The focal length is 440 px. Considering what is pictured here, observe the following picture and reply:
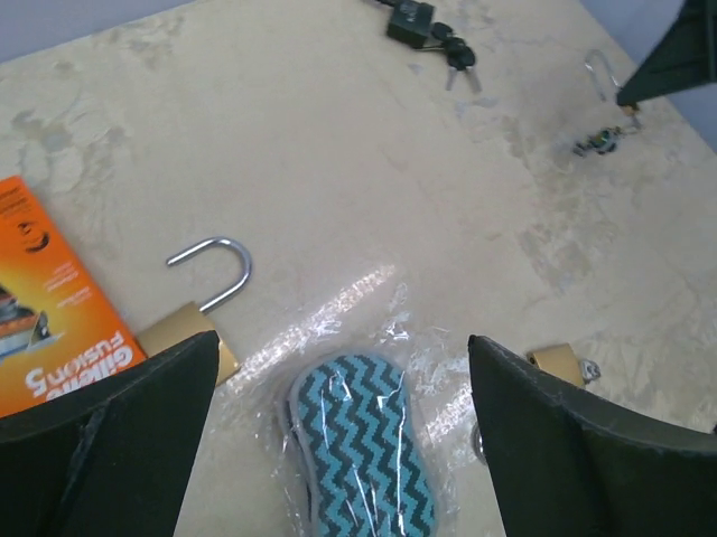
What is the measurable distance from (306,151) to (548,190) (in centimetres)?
28.3

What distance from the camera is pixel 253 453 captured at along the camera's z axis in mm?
335

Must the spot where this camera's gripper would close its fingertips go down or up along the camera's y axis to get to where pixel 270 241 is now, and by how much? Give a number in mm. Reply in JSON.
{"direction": "up", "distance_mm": 52}

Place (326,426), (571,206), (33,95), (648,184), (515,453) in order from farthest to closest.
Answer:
(648,184), (571,206), (33,95), (326,426), (515,453)

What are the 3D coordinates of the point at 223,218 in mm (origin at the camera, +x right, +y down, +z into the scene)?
(-126, -47, 387)

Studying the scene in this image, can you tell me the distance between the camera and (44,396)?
289 mm

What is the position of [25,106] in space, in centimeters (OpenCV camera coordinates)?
(-29.0, -14.1, 36.8)

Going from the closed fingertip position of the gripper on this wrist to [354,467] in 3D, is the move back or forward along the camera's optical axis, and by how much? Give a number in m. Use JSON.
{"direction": "forward", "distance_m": 0.150}

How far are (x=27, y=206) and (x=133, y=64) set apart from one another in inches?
6.86

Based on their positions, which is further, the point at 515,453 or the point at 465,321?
the point at 465,321

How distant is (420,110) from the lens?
0.491m

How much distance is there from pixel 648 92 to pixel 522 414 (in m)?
0.445

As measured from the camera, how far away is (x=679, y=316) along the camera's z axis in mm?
506

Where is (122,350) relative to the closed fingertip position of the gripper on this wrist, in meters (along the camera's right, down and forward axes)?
(-0.166, 0.032, 0.162)

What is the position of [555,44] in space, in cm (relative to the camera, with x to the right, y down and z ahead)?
(26.1, -31.5, 59.6)

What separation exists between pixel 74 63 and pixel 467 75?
1.362 feet

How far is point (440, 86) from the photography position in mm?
511

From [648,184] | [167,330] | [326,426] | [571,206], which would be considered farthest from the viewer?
[648,184]

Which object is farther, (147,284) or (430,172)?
(430,172)

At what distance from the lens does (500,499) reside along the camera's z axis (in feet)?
0.371

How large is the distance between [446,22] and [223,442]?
53.9cm

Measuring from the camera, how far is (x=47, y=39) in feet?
1.265

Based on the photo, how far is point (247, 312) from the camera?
1.206ft

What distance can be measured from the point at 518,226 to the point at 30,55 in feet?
1.623

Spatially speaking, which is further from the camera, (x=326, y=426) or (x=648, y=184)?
(x=648, y=184)

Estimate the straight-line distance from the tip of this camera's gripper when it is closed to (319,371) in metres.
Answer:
0.176

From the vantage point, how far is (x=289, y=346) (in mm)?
369
